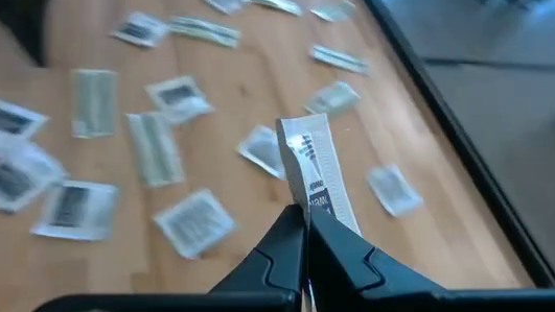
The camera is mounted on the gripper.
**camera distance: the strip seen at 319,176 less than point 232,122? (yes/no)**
Yes.

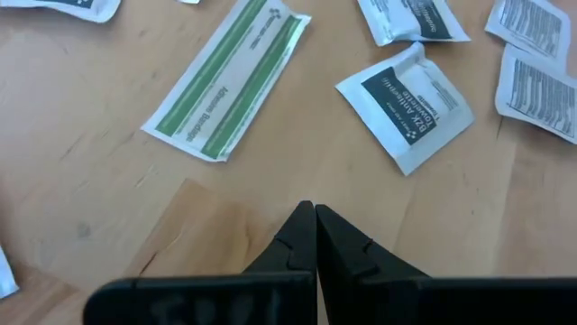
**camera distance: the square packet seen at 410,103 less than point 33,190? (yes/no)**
No.

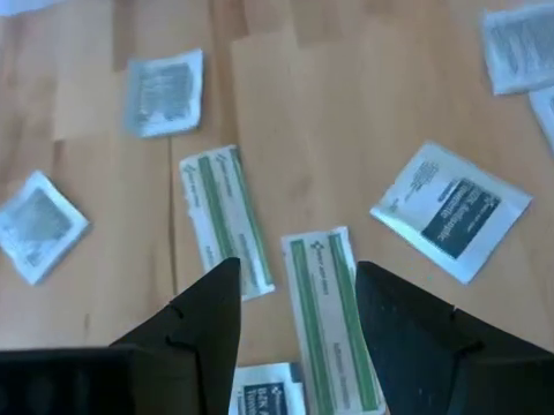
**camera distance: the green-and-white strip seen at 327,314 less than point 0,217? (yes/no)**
Yes.

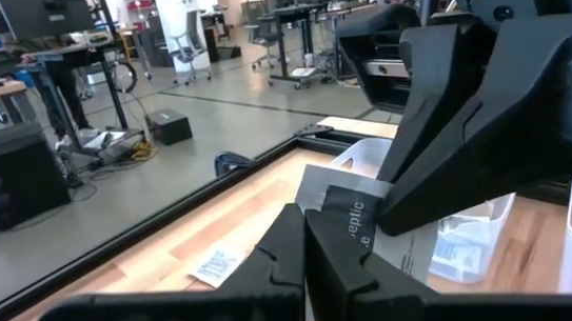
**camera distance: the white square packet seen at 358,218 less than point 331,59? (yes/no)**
Yes.

